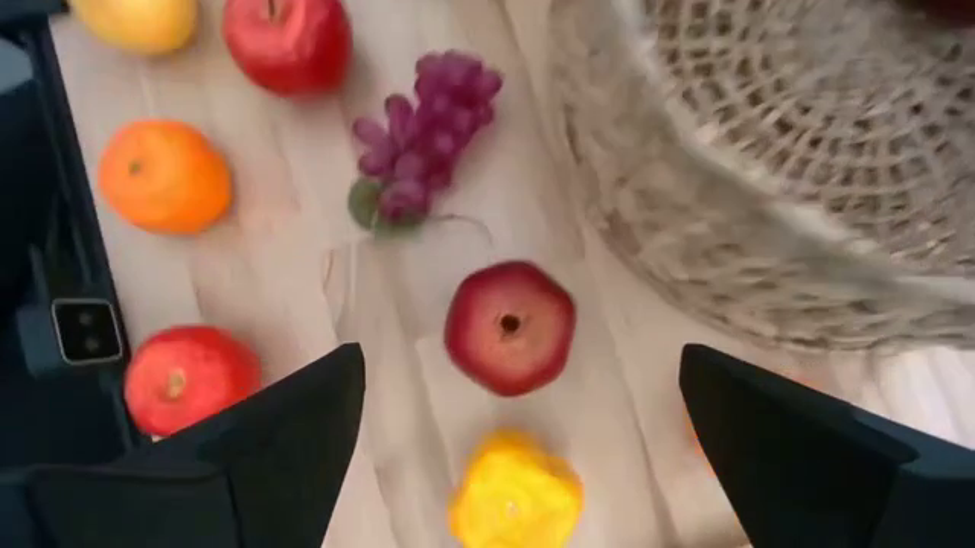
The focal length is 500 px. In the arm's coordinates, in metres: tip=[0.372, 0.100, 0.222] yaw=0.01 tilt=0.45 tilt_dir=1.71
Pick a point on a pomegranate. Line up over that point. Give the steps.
Pomegranate: pixel (511, 326)
Going straight down, the gripper lands at: (525, 336)
Error right in the image ≈ -0.008 m
Error up in the image ≈ 0.006 m
Image right, in the arm's axes = (cos(yaw), sin(yaw)) = (cos(0.01), sin(0.01)) = (1.000, 0.010)
Image up, in the arm's axes = (-sin(yaw), cos(yaw)) = (-0.010, 1.000)
Move = error right × image right + error up × image up = -0.008 × (1.000, 0.010) + 0.006 × (-0.010, 1.000) = (-0.008, 0.006) m
Target = tip + move = (0.372, 0.100) + (-0.008, 0.006) = (0.364, 0.106) m
Length of the move = √((-0.008)² + 0.006²) = 0.010 m
Lined up before the move (within 0.02 m)? 0.010 < 0.02, so yes
